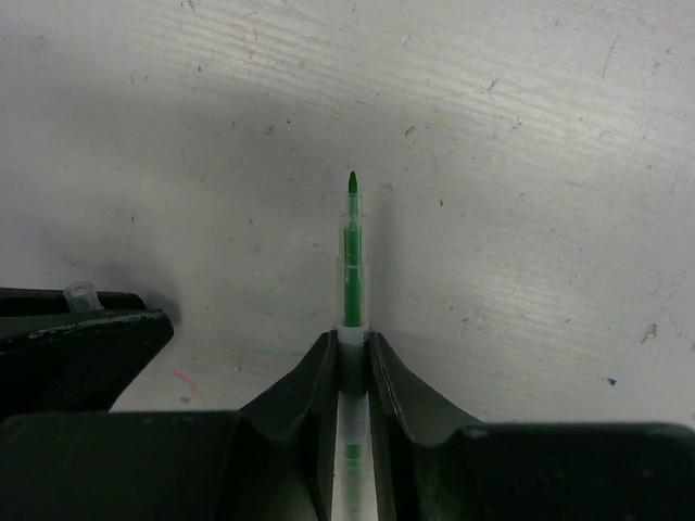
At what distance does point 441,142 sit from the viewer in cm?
13.0

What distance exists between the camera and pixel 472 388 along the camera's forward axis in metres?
0.15

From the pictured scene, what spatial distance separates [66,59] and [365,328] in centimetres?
13.2

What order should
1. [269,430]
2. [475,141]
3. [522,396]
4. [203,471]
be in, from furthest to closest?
1. [522,396]
2. [475,141]
3. [269,430]
4. [203,471]

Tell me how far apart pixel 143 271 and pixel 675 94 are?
0.18 m

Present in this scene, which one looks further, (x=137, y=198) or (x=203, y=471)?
(x=137, y=198)

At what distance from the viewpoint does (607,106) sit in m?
0.12

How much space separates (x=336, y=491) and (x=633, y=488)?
158 mm

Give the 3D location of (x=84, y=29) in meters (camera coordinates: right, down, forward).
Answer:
(-0.087, -0.076, 0.136)

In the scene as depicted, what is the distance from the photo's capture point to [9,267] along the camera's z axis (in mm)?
165

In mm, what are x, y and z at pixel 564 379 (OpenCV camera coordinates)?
(71, 38, 145)

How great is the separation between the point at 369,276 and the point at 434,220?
0.03m

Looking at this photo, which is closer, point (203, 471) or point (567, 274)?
point (203, 471)

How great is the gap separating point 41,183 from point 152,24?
0.07 meters

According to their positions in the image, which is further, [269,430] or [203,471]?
[269,430]

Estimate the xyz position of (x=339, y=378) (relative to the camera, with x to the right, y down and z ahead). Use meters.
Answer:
(-0.005, 0.036, 0.139)

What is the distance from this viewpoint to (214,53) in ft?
0.43

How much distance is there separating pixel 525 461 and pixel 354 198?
0.11 m

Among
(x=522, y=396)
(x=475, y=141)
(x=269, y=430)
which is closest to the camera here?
(x=269, y=430)

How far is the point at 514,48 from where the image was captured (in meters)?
0.12

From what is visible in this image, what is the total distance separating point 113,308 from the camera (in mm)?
148

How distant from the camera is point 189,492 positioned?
3.1 cm

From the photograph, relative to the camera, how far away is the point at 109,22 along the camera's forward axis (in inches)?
5.27
